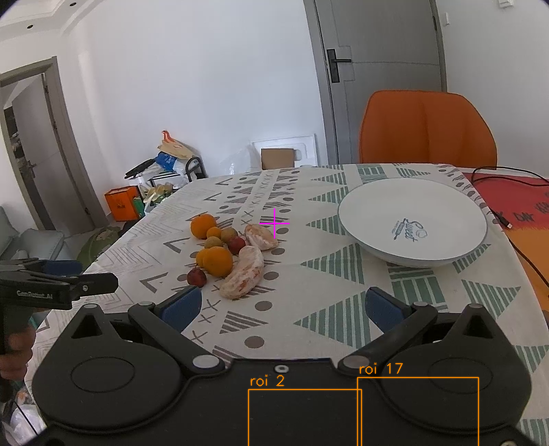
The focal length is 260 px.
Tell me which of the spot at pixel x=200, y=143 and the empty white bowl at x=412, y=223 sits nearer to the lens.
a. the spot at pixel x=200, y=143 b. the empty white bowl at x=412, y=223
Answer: b
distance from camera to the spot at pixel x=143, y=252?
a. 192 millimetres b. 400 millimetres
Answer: b
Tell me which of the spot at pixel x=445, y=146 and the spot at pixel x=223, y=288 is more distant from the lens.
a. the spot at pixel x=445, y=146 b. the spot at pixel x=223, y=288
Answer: a
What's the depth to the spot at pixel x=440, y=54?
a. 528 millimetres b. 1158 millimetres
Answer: b
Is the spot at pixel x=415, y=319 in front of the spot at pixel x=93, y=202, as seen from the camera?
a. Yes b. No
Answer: a
